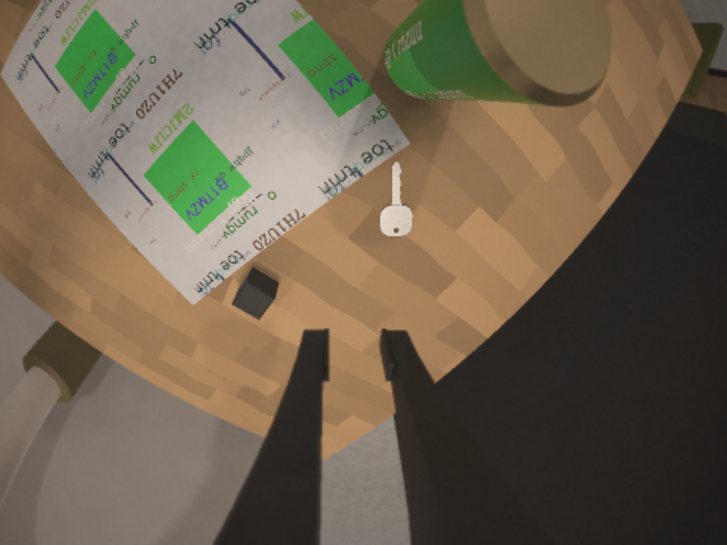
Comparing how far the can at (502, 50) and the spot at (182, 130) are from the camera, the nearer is the can at (502, 50).
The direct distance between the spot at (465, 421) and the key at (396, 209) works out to 364 millimeters.
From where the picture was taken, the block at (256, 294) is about 217 millimeters away.
